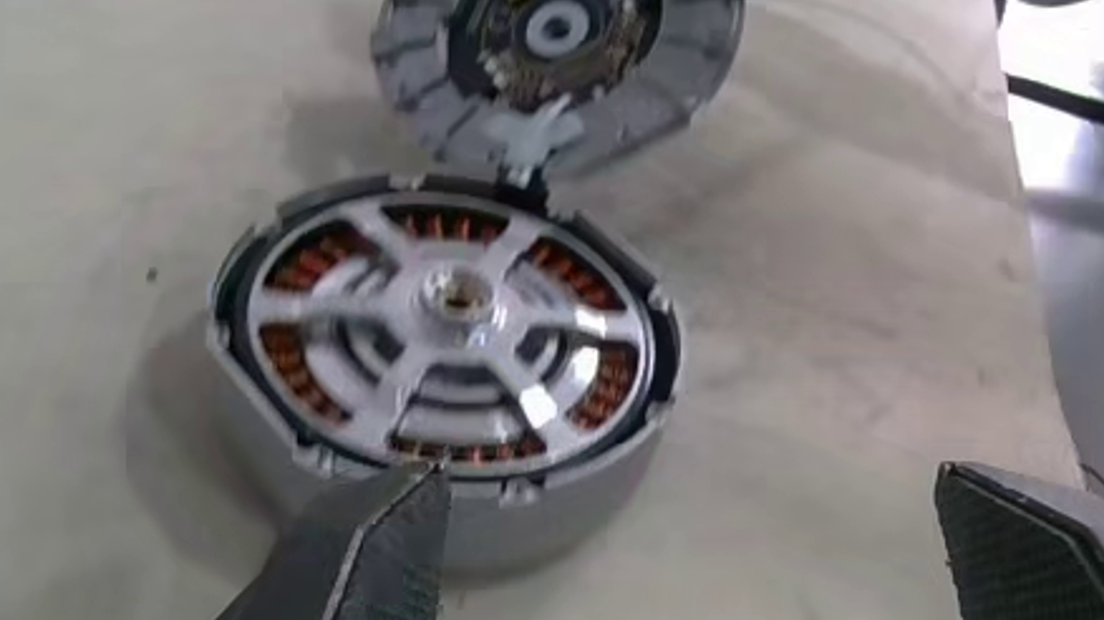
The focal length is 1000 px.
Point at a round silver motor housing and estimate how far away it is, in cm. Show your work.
Pixel: (530, 502)
Edges: (212, 286), (659, 437)
Span in the image = √((659 - 212)² + (437 - 286)²) = 472 px
True span ≈ 8.4 cm
Distance from the camera = focal length × true span / span in the image = 1000 × 8.4 / 472 = 17.8 cm
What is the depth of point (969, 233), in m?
0.286
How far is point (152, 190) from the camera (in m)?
0.220
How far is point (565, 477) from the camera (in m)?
0.168
